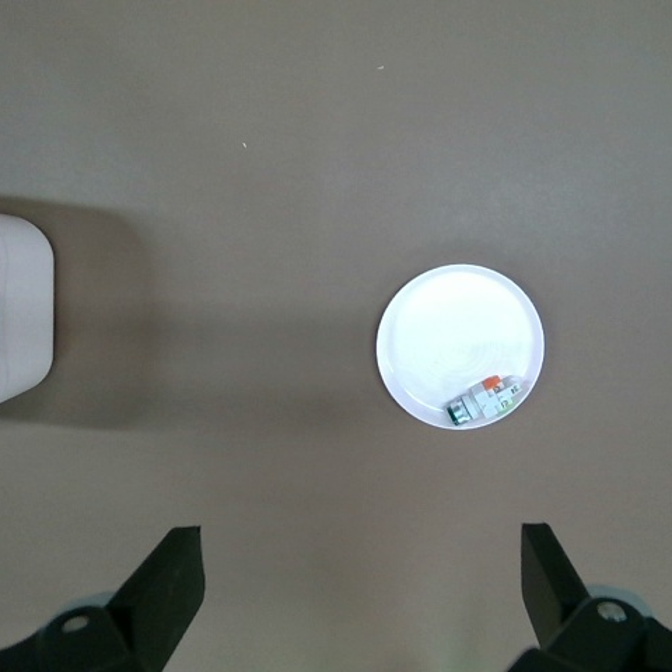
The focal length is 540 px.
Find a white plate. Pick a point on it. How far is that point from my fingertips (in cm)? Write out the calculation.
Where the fingertips would meet: pixel (362, 535), depth ≈ 16.4 cm
White plate: pixel (458, 325), depth ≈ 60.6 cm
Ahead = object depth - fingertip depth = 60.6 - 16.4 = 44.2 cm
Right of the fingertips ≈ 7.8 cm
Down from the fingertips ≈ -7.4 cm
Distance = sqrt(ahead^2 + right^2 + down^2) = sqrt(44.2^2 + 7.8^2 + (-7.4)^2) = 45.5 cm
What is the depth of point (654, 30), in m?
0.556
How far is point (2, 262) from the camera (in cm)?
50.5
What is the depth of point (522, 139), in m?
0.577
